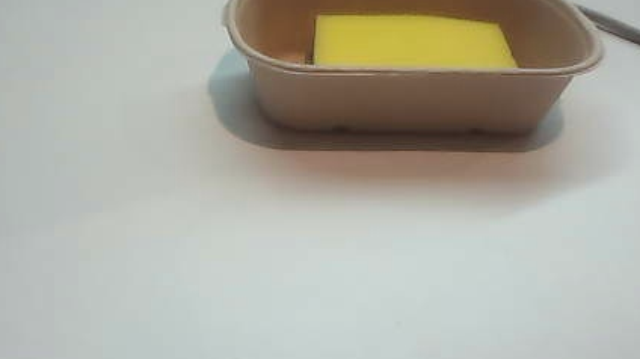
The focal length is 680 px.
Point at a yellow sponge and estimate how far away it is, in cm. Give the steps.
Position in the image: (394, 41)
Opposite edges: (314, 41), (506, 41)
Apparent span = 506 − 314 = 192 px
Actual span ≈ 10.4 cm
Distance from the camera = focal length × actual span / apparent span = 680 × 10.4 / 192 = 36.8 cm
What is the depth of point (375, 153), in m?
0.339
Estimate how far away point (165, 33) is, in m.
0.426
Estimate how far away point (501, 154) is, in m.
0.343
